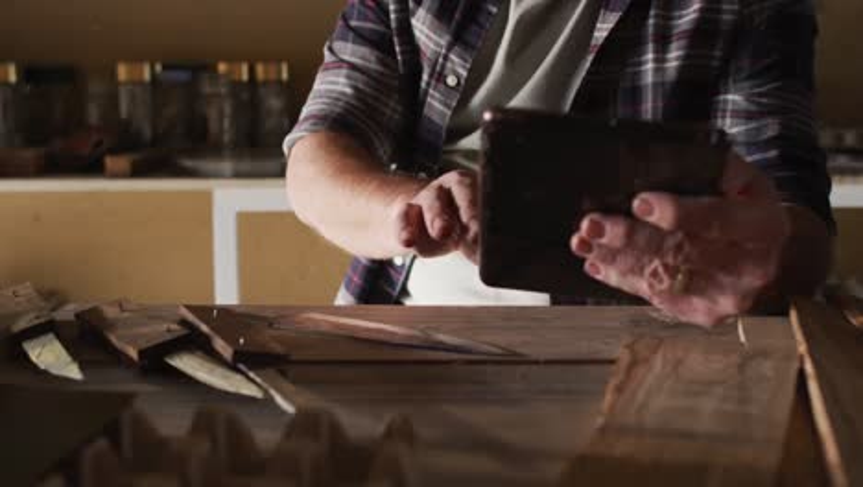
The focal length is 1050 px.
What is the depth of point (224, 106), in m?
1.559
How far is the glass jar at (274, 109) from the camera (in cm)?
156.2
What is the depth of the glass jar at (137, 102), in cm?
156.5
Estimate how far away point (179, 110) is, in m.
1.585
